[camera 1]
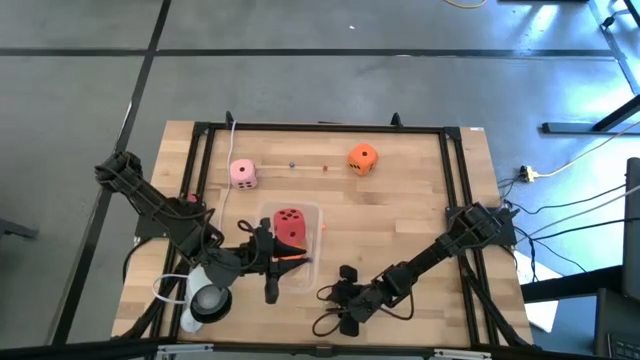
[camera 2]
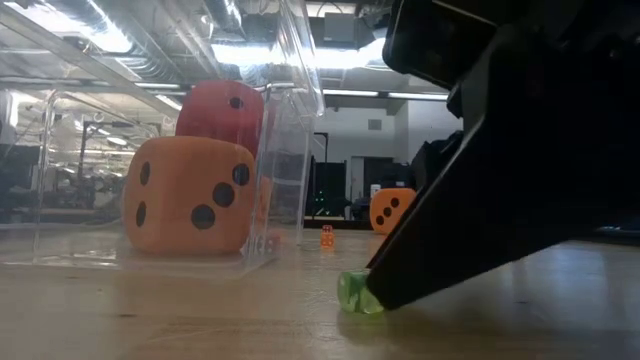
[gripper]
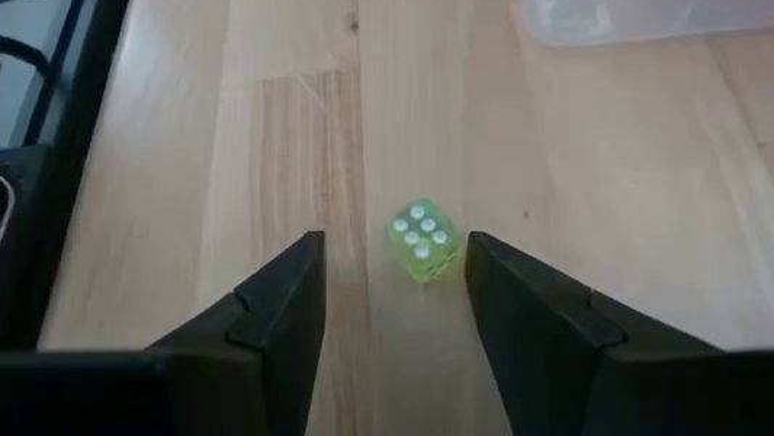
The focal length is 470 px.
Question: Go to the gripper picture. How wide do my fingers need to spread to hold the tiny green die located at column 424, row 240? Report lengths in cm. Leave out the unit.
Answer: 1.5

